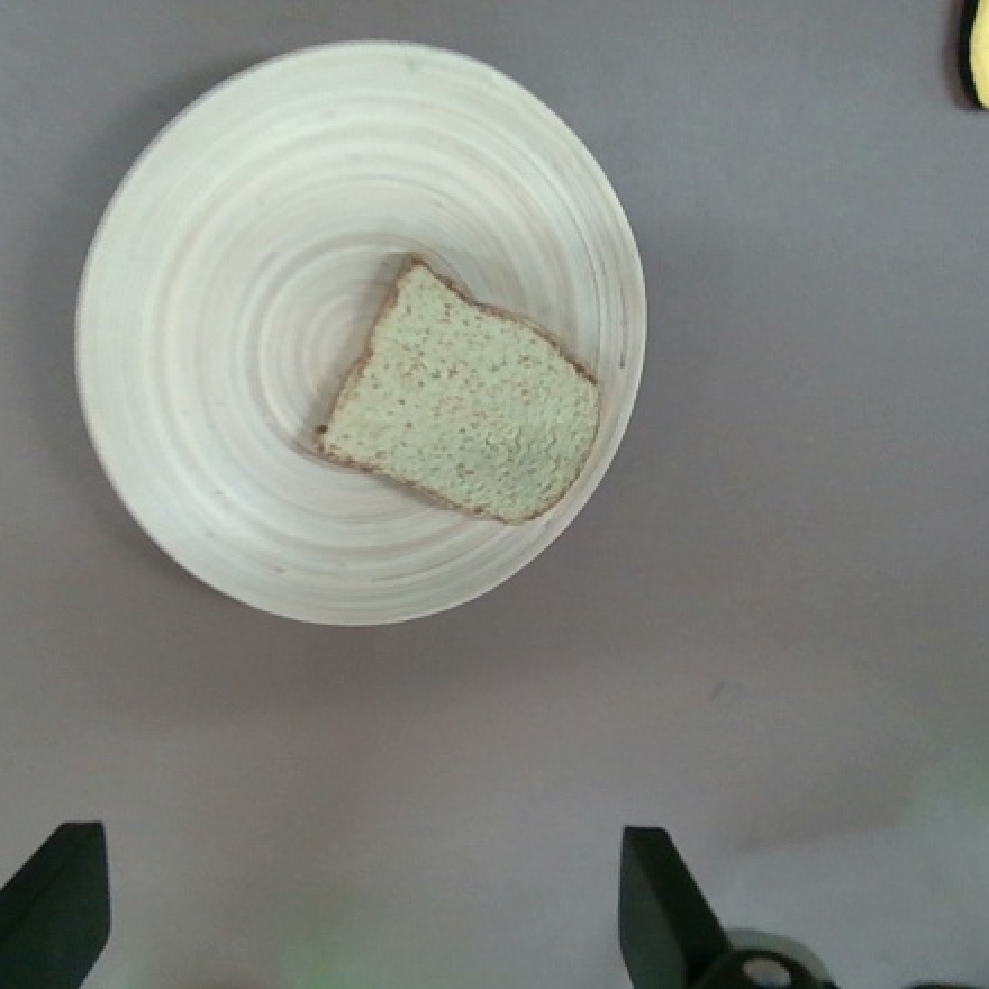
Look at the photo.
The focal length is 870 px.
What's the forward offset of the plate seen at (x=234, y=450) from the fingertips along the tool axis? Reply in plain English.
Along the tool axis, the plate seen at (x=234, y=450) sits beyond the tool tip by 318 mm.
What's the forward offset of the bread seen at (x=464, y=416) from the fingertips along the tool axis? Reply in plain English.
Along the tool axis, the bread seen at (x=464, y=416) sits beyond the tool tip by 331 mm.
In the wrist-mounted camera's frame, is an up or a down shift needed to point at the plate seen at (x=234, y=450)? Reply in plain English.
Judging by the wrist camera, the tool tip reaches alignment with the plate seen at (x=234, y=450) by moving up.
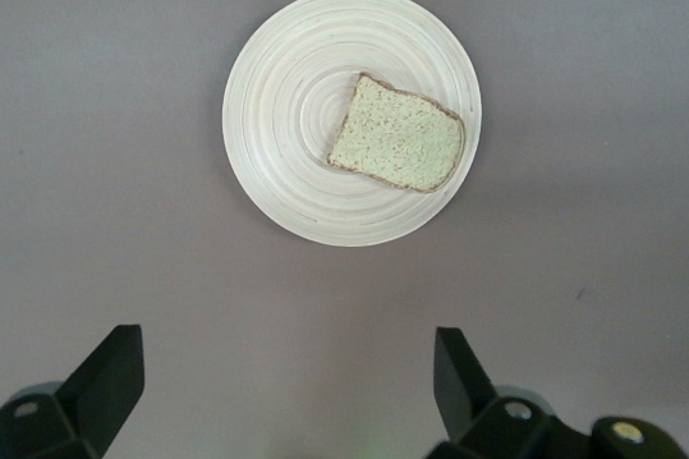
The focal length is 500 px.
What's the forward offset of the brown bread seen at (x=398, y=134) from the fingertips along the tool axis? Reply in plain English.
Along the tool axis, the brown bread seen at (x=398, y=134) sits beyond the tool tip by 427 mm.
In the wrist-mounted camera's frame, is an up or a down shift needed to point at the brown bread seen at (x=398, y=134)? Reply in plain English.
Judging by the wrist camera, the tool tip reaches alignment with the brown bread seen at (x=398, y=134) by moving up.
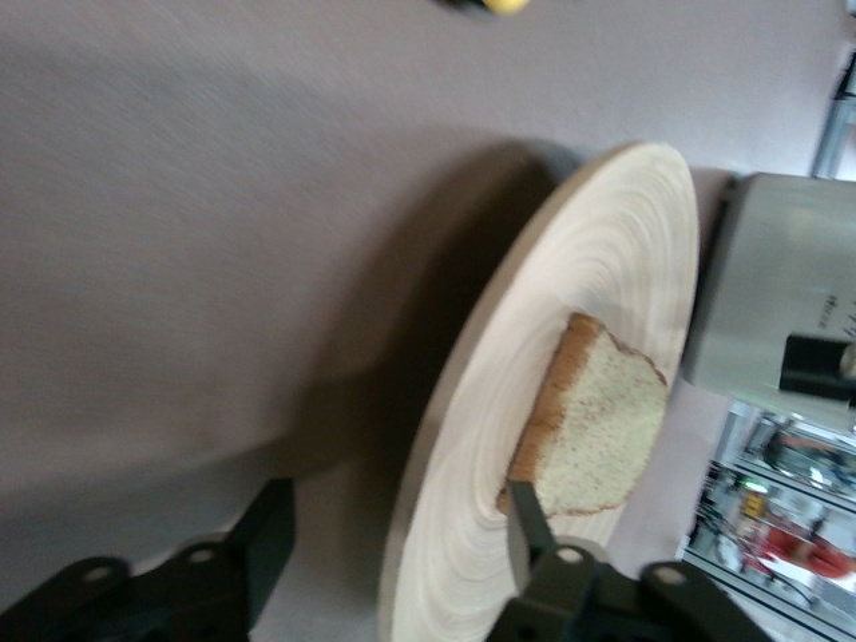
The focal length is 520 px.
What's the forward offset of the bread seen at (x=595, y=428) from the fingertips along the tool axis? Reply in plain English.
Along the tool axis, the bread seen at (x=595, y=428) sits beyond the tool tip by 127 mm.
